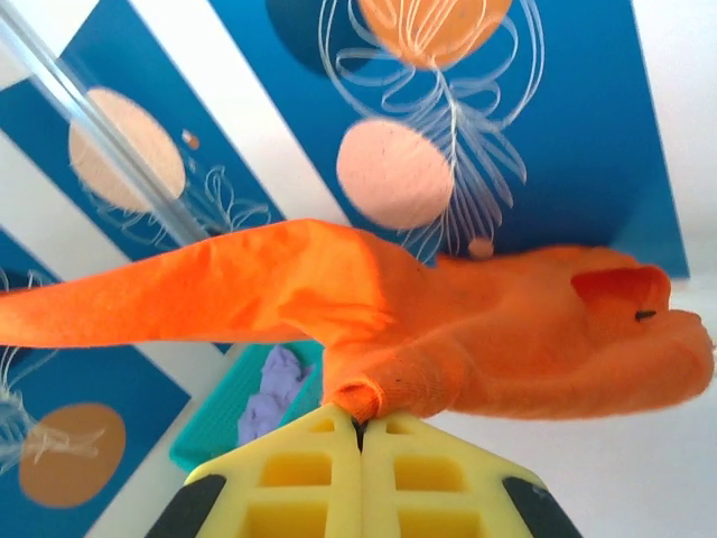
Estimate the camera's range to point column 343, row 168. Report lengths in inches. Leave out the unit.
24.7
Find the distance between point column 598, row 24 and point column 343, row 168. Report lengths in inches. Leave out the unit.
13.6
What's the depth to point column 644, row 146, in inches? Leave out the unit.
17.0
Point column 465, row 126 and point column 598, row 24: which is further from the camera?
point column 465, row 126
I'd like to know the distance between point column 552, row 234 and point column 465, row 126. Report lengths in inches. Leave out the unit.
7.0
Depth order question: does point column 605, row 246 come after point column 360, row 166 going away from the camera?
no
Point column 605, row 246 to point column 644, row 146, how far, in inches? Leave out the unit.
5.2
